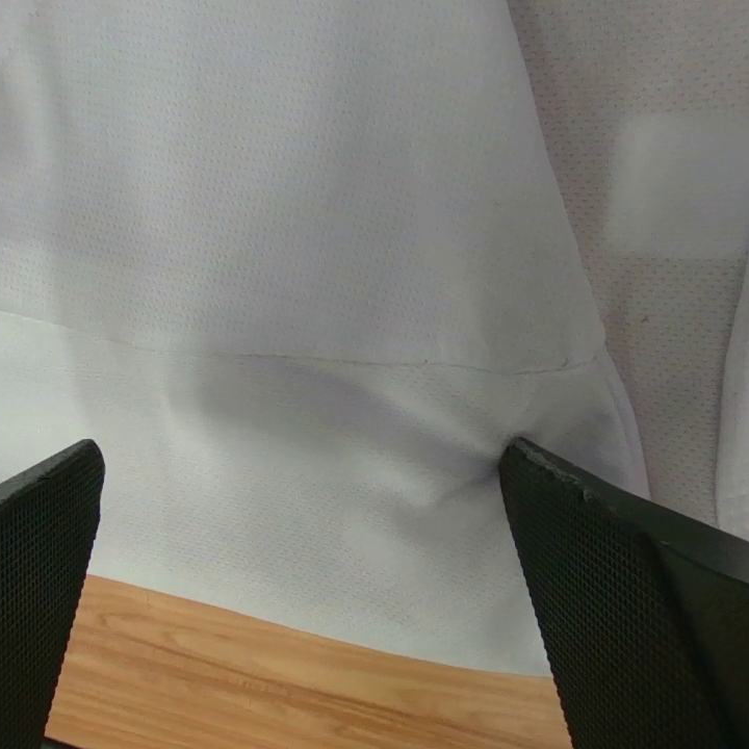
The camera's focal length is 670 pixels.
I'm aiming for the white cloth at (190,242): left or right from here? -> left
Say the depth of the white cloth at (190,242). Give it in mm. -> 153 mm
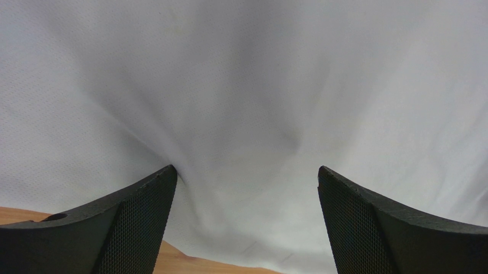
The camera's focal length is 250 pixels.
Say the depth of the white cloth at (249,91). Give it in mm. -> 143 mm
